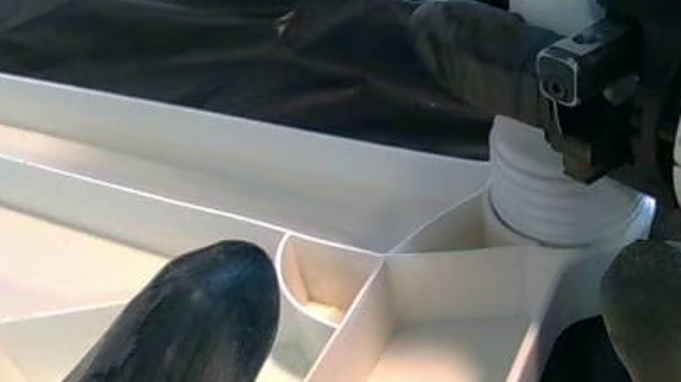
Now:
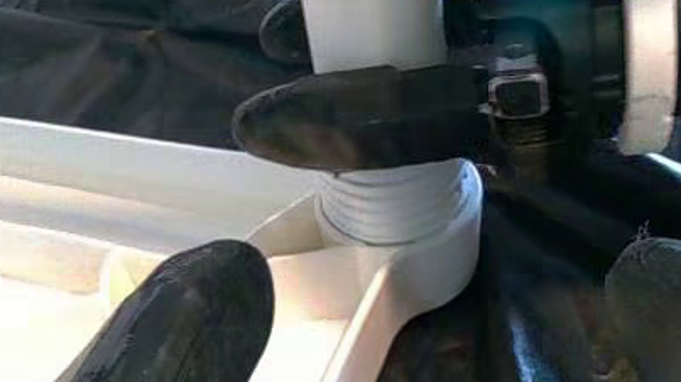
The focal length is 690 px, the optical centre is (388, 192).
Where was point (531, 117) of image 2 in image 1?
moved
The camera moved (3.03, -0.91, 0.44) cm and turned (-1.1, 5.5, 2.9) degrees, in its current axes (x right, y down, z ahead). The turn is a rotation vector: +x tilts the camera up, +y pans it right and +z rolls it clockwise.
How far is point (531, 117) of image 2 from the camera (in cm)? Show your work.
In image 1: it moved, so can't triangulate
Depth by eye ≈ 16.7 cm
